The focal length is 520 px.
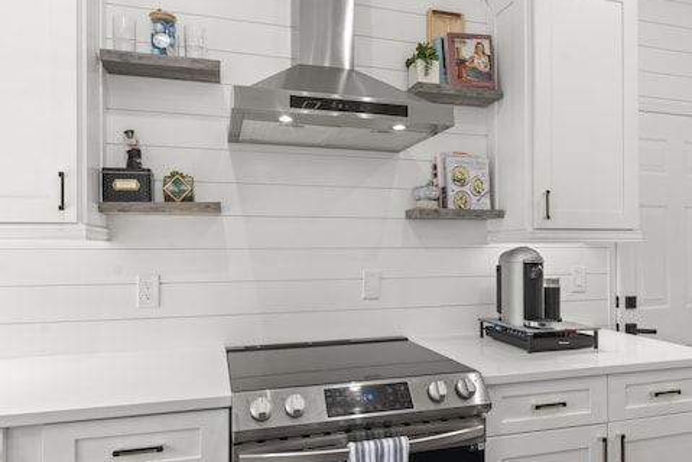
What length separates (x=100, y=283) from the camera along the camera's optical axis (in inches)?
81.1

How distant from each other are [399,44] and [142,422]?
1913 mm

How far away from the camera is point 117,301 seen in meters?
2.07

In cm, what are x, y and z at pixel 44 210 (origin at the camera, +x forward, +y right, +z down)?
(162, -94, -7)

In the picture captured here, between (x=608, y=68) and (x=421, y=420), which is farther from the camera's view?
(x=608, y=68)

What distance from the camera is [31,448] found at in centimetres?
141

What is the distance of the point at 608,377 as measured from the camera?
6.33ft

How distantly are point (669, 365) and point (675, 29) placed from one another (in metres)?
2.02

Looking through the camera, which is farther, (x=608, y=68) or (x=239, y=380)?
(x=608, y=68)

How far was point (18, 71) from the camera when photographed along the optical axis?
5.29ft

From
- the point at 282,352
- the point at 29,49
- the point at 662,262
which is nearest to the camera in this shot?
the point at 29,49

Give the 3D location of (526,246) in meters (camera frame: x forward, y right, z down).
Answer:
(2.50, 0.87, 0.07)

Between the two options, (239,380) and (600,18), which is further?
(600,18)

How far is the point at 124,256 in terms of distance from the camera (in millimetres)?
2082

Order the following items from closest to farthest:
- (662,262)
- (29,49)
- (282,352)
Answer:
(29,49)
(282,352)
(662,262)

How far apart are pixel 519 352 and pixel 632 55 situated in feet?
4.73

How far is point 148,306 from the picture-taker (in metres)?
2.10

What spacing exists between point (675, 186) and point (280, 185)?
2.25m

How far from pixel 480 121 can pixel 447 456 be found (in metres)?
1.58

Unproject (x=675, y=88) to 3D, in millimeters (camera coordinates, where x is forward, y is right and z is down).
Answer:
(2935, 1872, -809)

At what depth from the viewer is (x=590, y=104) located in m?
2.29

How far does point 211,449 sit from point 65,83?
4.03 ft

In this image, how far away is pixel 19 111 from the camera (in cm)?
161
